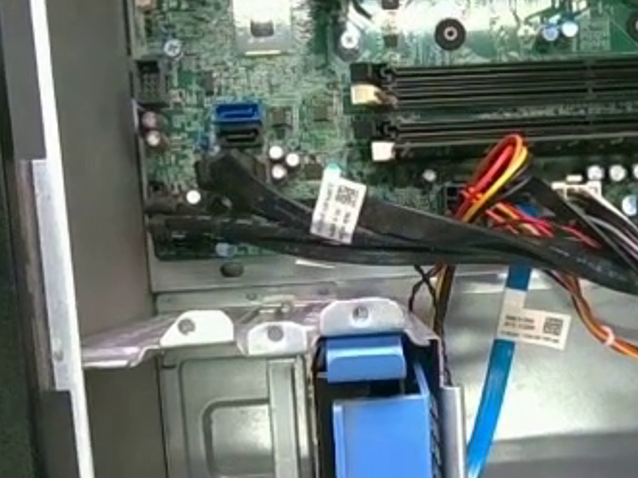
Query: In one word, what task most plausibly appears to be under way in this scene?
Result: Disassembly
Query: how far is the spot at pixel 588,392 from the motherboard located at 448,35 in real life
Result: 15.7 cm.
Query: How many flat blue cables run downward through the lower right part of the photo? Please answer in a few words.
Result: One blue cable
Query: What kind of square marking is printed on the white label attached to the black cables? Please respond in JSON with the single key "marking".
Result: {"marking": "QR-style code"}
